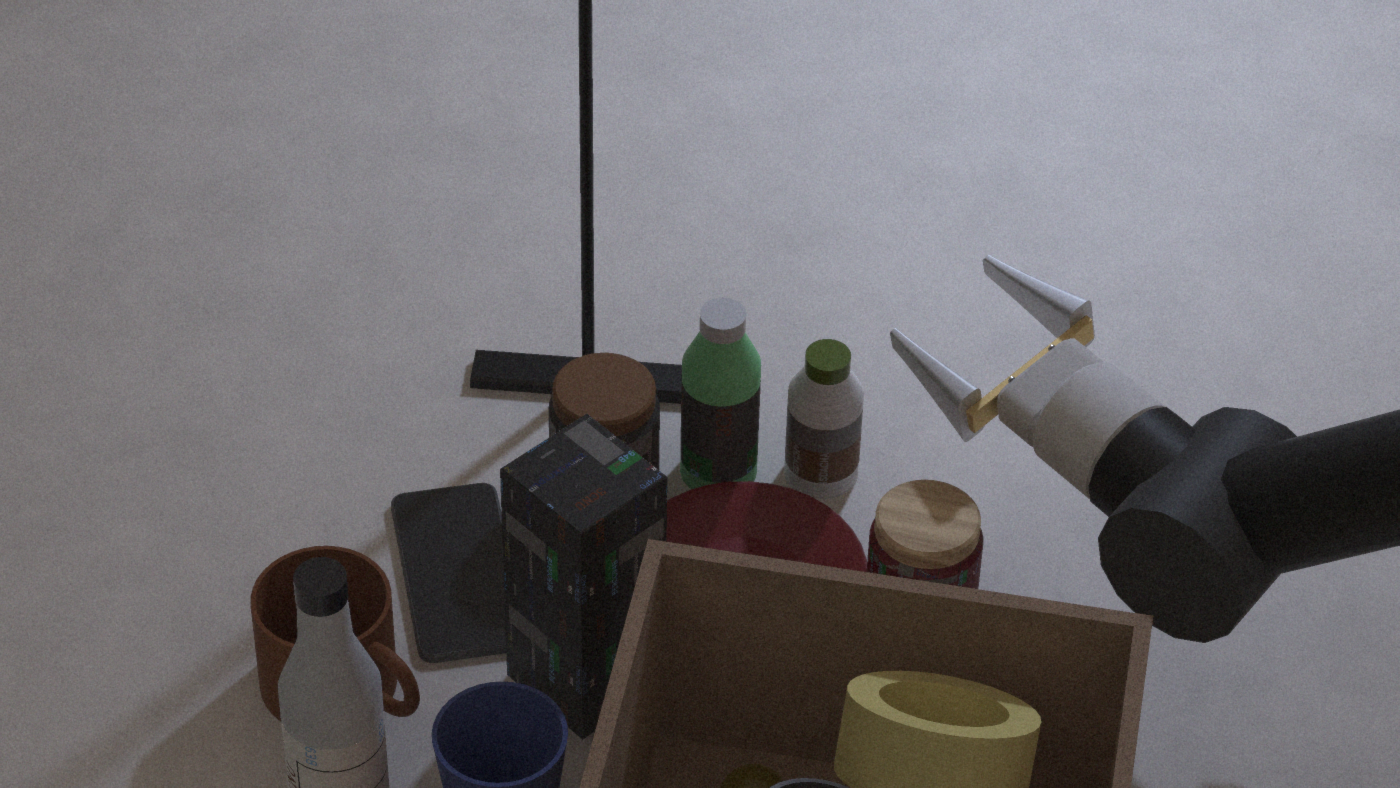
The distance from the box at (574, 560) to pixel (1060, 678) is 0.30m.
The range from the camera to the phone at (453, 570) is 2.24m.
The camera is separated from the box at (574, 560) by 2.04m.
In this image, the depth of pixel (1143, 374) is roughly 2.40m.
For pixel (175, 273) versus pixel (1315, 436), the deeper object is pixel (175, 273).
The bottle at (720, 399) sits 2.24m from the camera.
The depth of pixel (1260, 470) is 2.02m.
